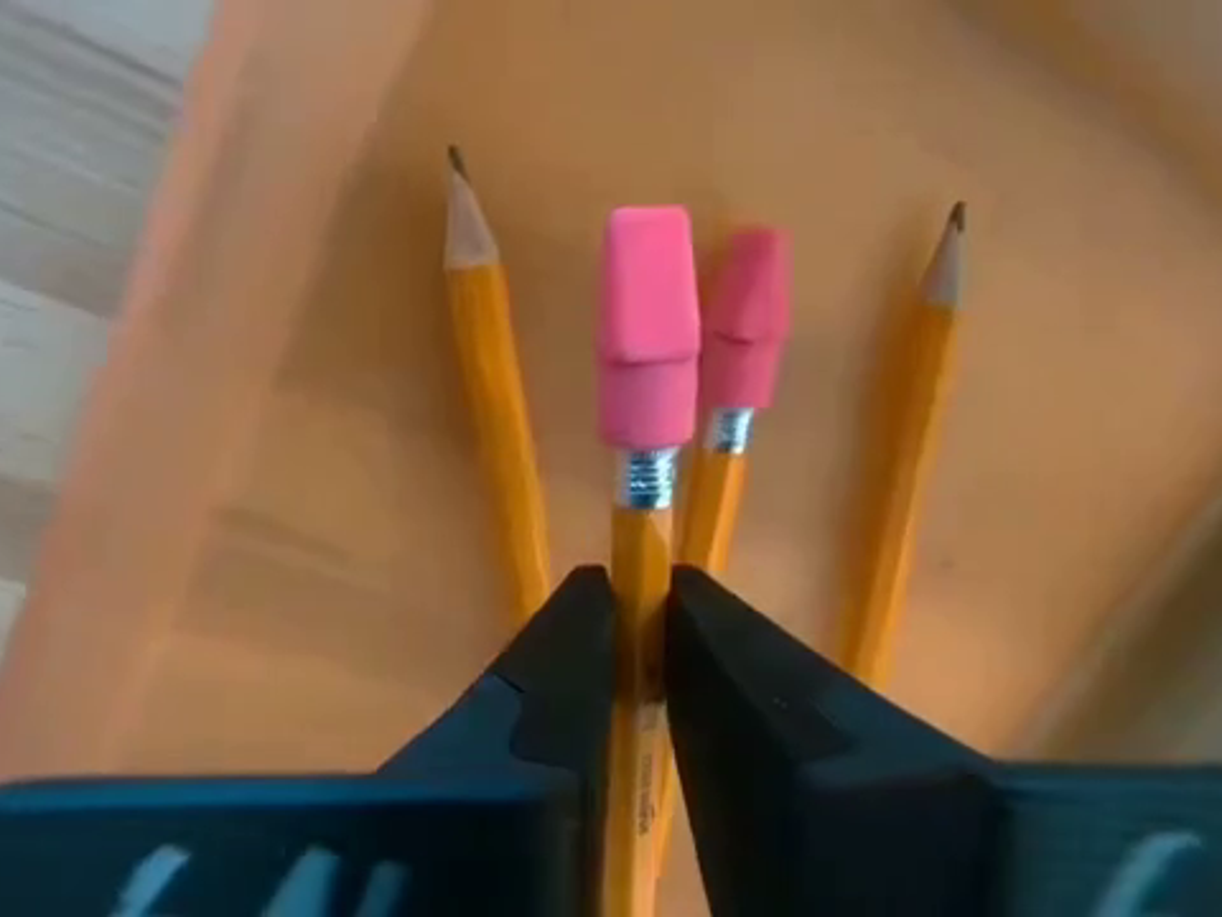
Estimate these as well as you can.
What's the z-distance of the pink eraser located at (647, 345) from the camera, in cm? approx. 8.6 centimetres
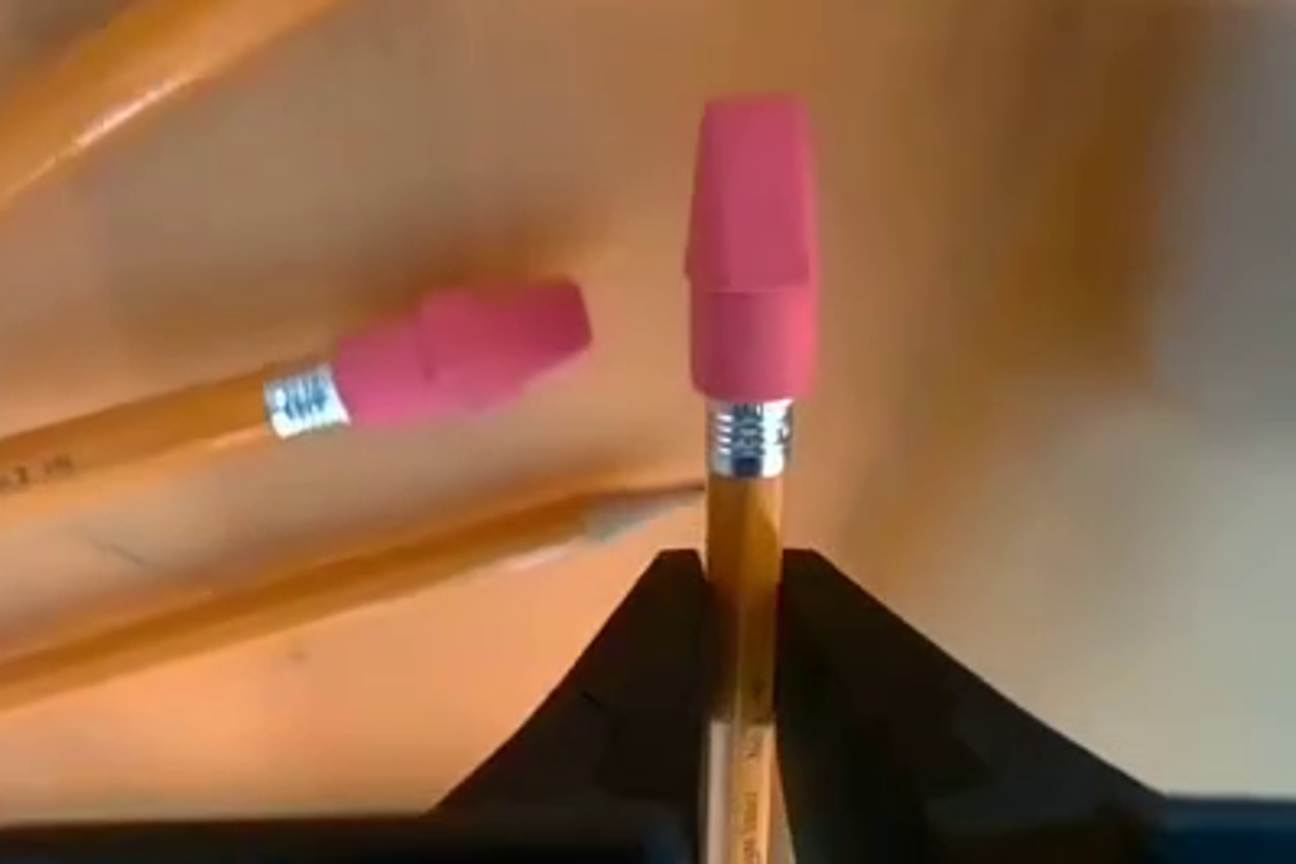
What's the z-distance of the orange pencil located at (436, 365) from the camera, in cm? approx. 10.0 centimetres
